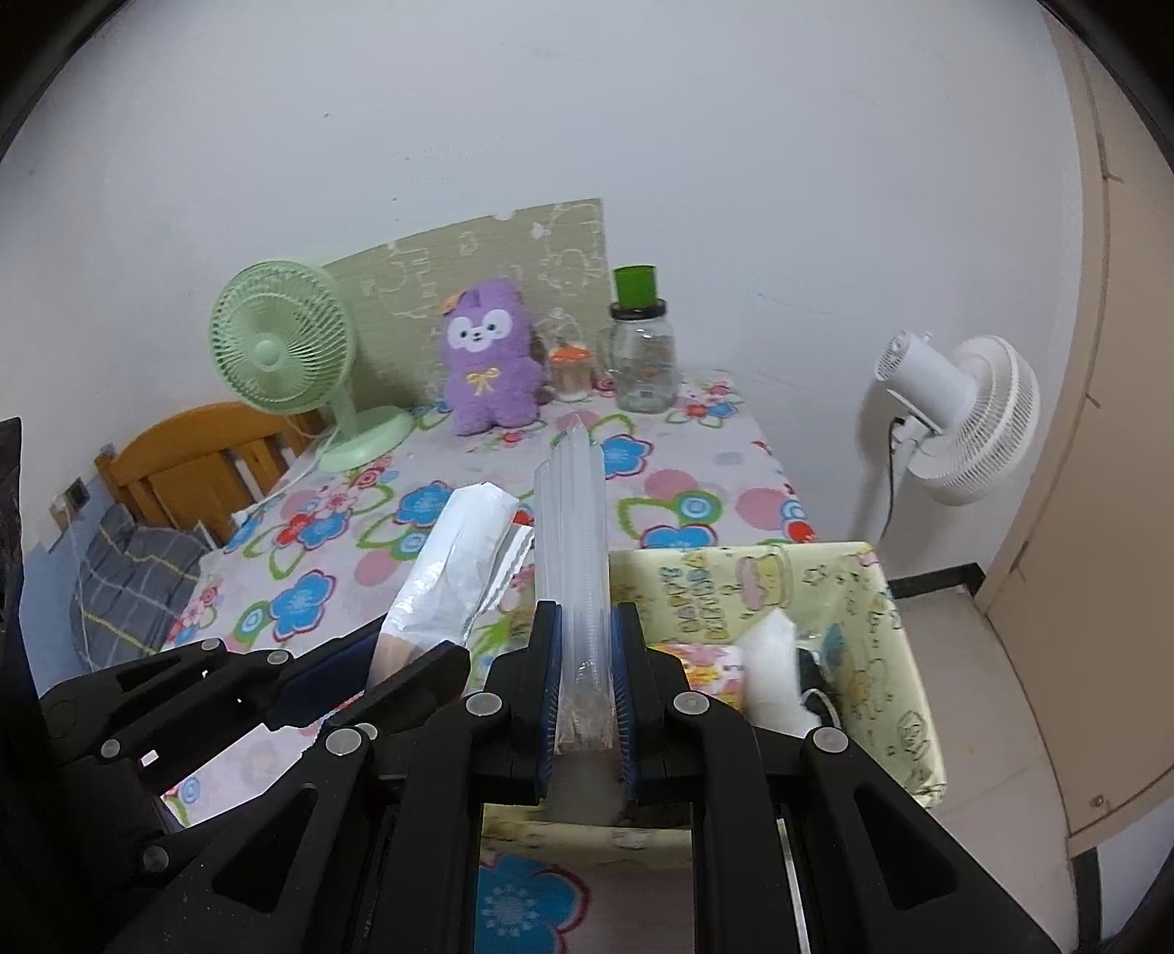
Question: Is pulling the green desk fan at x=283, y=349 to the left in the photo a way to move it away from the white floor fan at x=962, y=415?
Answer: Yes

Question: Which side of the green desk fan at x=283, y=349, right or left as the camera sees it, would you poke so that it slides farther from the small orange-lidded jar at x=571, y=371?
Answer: Right

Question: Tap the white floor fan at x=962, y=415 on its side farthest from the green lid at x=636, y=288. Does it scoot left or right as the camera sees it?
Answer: Left

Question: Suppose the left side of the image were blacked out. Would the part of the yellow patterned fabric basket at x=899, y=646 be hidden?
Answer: No

